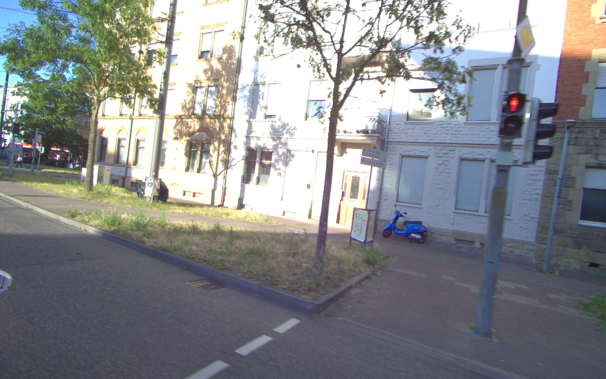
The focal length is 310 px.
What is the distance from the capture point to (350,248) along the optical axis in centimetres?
892

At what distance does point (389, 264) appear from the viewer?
26.0 feet

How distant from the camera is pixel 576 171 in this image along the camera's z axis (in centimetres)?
1088

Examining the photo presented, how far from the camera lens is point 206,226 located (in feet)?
30.7

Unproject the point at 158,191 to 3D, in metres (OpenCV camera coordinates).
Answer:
(-6.78, -0.27, 14.53)

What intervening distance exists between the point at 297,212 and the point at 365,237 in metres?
7.75

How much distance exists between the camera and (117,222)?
24.3 ft

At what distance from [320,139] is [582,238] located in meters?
10.8

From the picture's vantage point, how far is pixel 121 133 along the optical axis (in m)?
23.7

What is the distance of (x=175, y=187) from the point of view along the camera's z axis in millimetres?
20179

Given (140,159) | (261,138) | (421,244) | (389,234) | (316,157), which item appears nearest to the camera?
(421,244)

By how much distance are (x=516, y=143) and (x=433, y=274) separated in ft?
12.8

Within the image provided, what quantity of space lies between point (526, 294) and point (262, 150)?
1377 cm

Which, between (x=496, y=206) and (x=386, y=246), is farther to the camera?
(x=386, y=246)

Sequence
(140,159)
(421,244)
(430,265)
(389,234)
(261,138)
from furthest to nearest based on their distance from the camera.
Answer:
(140,159) > (261,138) > (389,234) > (421,244) > (430,265)

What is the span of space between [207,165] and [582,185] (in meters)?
18.2

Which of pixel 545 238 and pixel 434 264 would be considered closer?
pixel 434 264

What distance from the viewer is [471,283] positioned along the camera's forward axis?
700 cm

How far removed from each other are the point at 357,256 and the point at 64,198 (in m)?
11.2

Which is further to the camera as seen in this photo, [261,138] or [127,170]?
[127,170]

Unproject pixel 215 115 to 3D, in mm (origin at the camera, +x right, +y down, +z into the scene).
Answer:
(-5360, -4808, 18783)

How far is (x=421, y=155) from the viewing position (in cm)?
1339

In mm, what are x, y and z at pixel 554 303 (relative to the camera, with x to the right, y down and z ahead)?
(4998, 2023, 6225)
